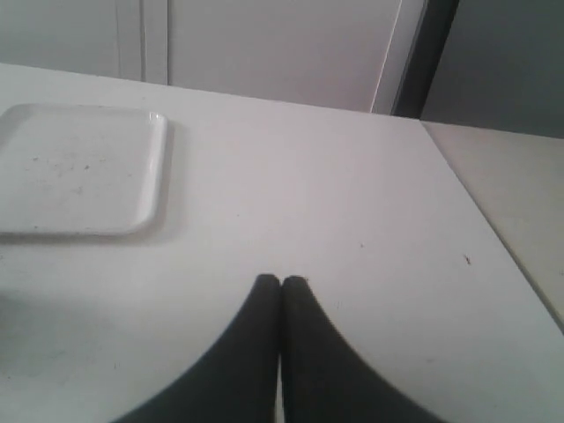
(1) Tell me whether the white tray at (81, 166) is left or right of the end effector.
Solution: left
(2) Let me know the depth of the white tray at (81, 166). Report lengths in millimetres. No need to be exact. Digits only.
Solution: 483
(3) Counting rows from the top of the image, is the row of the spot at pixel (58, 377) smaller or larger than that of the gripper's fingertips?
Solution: larger
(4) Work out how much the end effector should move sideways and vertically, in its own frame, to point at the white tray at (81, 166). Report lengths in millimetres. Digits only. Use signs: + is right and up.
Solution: [-215, -70]
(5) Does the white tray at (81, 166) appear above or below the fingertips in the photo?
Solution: above
